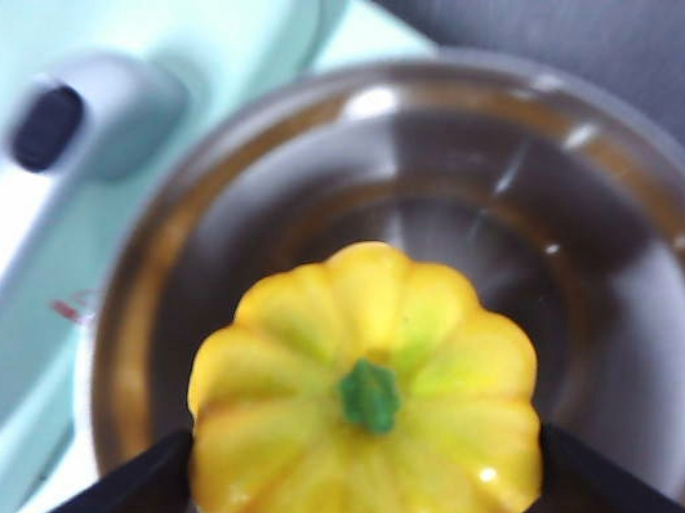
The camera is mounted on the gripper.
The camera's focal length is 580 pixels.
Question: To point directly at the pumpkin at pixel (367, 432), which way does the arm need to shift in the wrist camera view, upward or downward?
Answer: up

